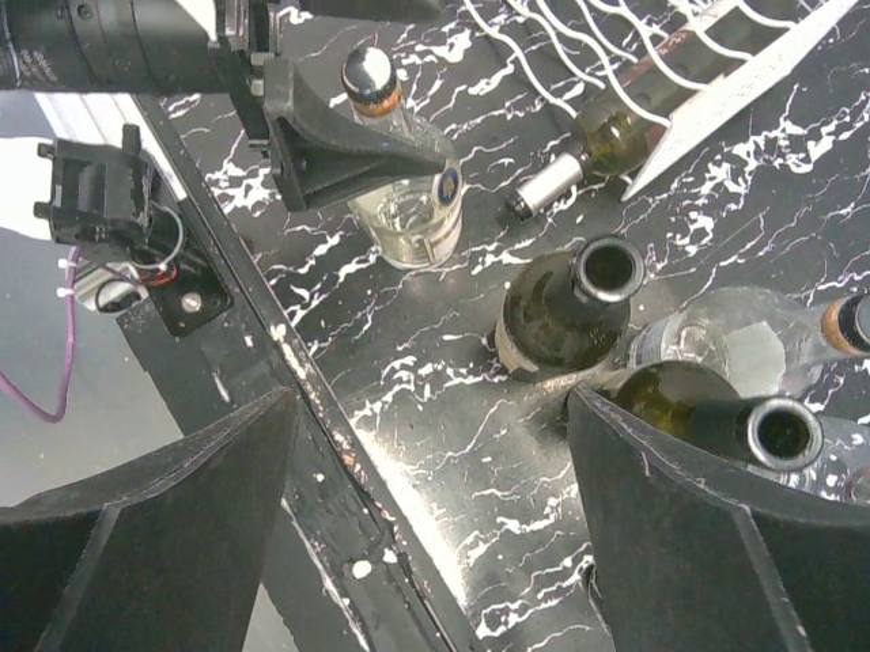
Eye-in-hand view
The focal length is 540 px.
Is the statement 'the wine bottle near column 768, row 342 is to the right of the gripper, as the camera sees it' false or true?
a: true
b: false
a
If the photo is flipped horizontally, on which side of the label near column 518, row 359 would the dark bottle near column 681, row 397 appear: left or right?
a: left
b: right
a
If the label near column 518, row 359 rolls and bumps the dark bottle near column 681, row 397, does the dark bottle near column 681, row 397 get pushed left or right as the camera sees it?
a: right
b: left
a
